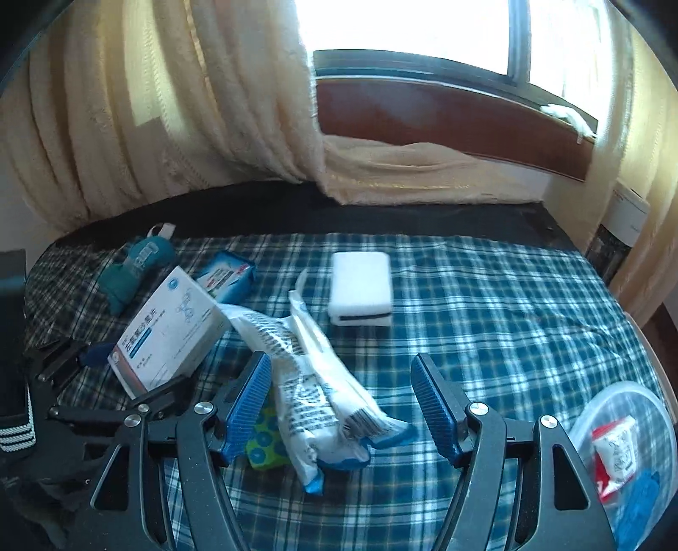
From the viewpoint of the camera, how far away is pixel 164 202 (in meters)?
0.379

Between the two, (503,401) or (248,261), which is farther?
(248,261)

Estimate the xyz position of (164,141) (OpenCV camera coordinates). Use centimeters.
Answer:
(-28.7, -24.0, 30.8)

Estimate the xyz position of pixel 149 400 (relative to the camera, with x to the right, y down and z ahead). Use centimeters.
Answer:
(-11.0, 6.5, 11.1)

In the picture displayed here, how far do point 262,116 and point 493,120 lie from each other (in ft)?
1.150

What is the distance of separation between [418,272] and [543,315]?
13.4 cm

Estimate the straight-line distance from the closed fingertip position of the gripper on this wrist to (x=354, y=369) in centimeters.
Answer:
5.0

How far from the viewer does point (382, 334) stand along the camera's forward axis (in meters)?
0.193

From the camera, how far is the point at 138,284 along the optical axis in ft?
0.729

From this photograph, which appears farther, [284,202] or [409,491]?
[284,202]

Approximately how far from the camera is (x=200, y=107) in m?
0.221

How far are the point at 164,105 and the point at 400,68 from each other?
36.5 centimetres

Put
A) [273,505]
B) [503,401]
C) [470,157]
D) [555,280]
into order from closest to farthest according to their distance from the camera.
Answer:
[273,505], [503,401], [555,280], [470,157]

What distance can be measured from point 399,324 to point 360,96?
1.017 ft

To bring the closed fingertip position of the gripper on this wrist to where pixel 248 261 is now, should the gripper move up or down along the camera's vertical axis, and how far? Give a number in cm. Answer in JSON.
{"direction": "up", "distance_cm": 6.0}

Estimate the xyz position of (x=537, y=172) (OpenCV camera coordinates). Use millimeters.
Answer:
(389, -226, 366)

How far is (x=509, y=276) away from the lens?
0.230 m

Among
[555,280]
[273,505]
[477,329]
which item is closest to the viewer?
[273,505]

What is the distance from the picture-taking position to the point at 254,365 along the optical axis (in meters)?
0.101

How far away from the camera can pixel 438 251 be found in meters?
0.257

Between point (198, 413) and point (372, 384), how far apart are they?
12.1 cm

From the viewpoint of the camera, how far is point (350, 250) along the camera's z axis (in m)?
0.265

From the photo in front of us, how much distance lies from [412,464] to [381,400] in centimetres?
4.8

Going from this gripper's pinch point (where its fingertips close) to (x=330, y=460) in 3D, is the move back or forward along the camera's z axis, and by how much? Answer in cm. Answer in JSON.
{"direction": "back", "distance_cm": 2.2}

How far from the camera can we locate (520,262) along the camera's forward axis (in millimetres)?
246

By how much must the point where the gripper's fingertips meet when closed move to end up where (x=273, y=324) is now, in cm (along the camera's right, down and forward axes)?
(-4.2, -1.3, 3.0)

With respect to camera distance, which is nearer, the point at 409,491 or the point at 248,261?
the point at 409,491
